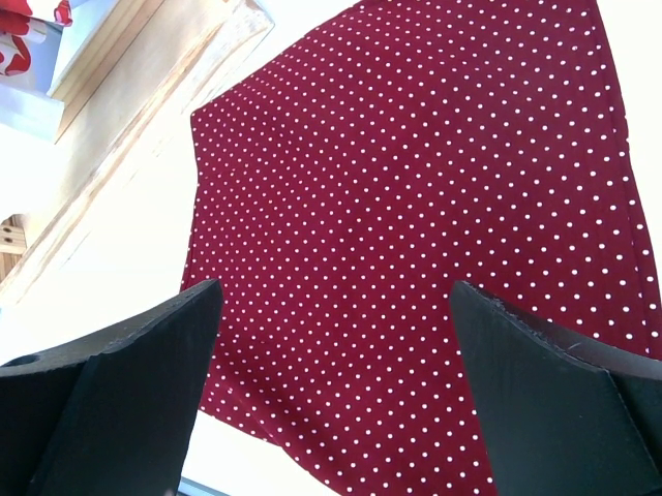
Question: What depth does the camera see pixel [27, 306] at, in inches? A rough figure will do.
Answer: I'd say 24 in.

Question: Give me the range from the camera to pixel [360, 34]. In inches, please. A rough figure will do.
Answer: 14 in.

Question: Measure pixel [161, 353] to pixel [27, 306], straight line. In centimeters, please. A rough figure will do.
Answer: 65 cm or so.

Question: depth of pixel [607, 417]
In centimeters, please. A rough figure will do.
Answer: The camera is 6 cm from pixel [607, 417].

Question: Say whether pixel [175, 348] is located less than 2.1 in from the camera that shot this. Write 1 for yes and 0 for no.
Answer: 0

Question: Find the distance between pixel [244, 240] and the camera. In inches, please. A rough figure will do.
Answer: Depth: 16 in.

